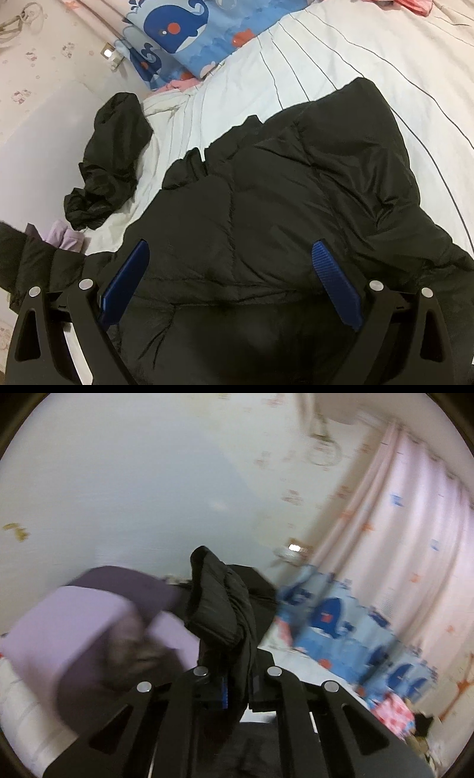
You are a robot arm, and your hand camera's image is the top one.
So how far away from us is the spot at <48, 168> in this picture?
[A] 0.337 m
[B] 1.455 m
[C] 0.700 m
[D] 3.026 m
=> [C] 0.700 m
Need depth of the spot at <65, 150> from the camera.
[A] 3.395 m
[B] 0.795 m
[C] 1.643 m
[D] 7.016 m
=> [B] 0.795 m
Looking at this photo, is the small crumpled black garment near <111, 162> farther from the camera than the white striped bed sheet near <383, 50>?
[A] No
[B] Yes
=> [B] Yes
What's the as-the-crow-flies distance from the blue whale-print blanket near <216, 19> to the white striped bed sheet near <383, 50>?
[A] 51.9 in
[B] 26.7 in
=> [B] 26.7 in
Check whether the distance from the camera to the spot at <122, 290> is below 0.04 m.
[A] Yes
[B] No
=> [B] No
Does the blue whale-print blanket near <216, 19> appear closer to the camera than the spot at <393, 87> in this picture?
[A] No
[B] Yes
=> [A] No
